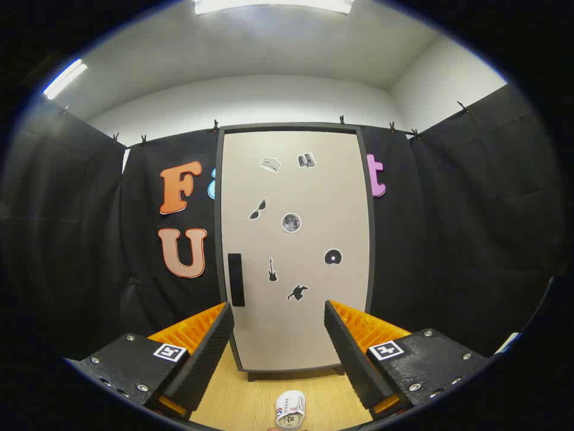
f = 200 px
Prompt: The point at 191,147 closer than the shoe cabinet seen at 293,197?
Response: No

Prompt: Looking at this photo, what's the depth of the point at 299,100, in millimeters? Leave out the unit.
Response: 1201

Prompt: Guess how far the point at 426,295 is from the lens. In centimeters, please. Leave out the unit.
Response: 83.8

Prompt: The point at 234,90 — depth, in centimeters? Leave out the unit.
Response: 115.6

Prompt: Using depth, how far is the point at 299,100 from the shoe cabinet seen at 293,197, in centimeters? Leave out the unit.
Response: 116.9

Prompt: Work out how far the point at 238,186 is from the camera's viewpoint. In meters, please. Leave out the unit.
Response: 0.475

